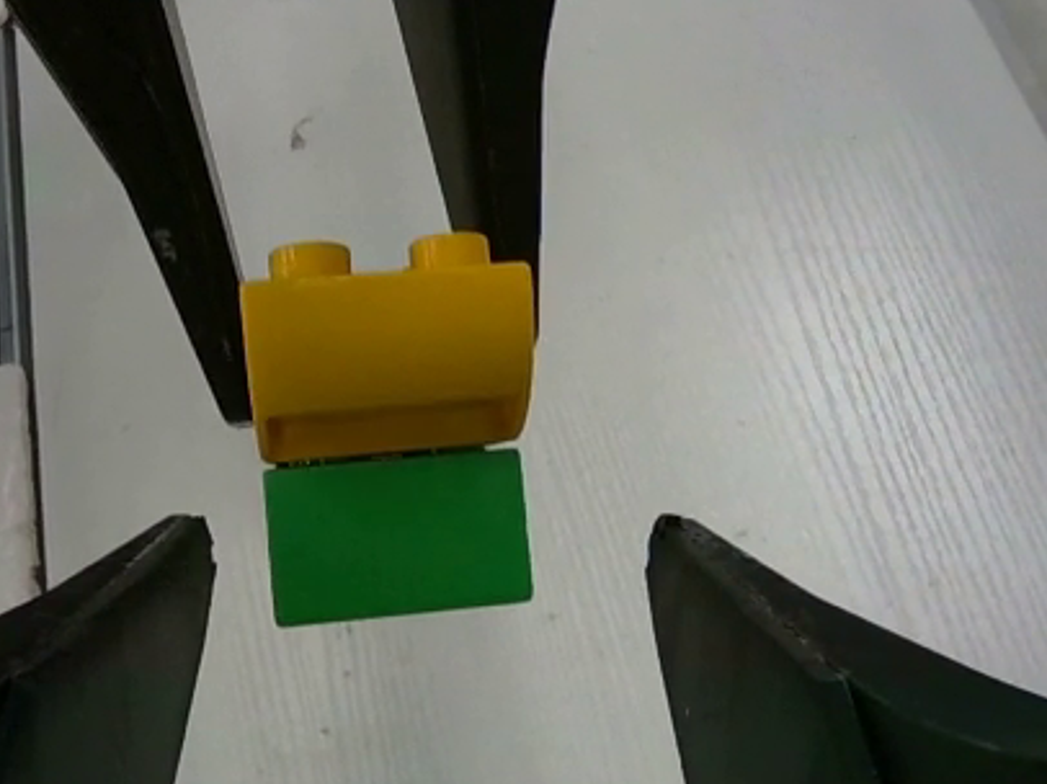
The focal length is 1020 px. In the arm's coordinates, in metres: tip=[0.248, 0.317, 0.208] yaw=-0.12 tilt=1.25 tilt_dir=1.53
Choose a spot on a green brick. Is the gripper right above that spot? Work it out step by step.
Green brick: pixel (372, 540)
Where the gripper would land: (424, 537)
Offset right in the image ≈ 0.002 m
Offset up in the image ≈ -0.008 m
Image right, in the arm's axes = (cos(yaw), sin(yaw)) = (cos(-0.12), sin(-0.12)) = (0.993, -0.120)
Image up, in the arm's axes = (-sin(yaw), cos(yaw)) = (0.120, 0.993)
Move = offset right × image right + offset up × image up = 0.002 × (0.993, -0.120) + (-0.008) × (0.120, 0.993) = (0.001, -0.008) m
Target = tip + move = (0.248, 0.317) + (0.001, -0.008) = (0.249, 0.309) m
Length of the move = √(0.001² + (-0.008)²) = 0.008 m
Lined up (within 0.02 m)? 0.008 < 0.02, so yes
